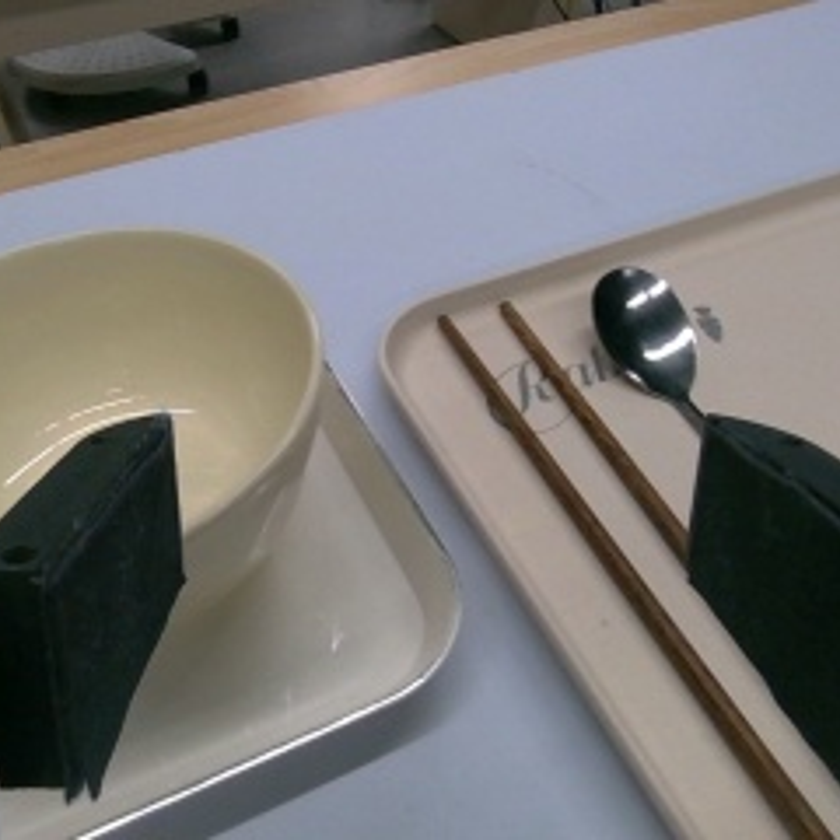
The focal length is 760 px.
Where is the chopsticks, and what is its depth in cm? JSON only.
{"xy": [586, 512], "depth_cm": 22.1}
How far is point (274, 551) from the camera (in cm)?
22.2
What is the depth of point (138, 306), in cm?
23.2
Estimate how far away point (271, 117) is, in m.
0.46
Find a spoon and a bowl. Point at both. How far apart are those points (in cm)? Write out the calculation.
Spoon: pixel (645, 341), depth ≈ 25.8 cm
Bowl: pixel (50, 372), depth ≈ 23.2 cm
Gap in the image plane ≈ 19.2 cm
Depth gap = 25.8 − 23.2 = 2.6 cm
Straight-line distance = √(gap in the image plane² + depth gap²) = √(19.2² + 2.6²) = 19.4 cm
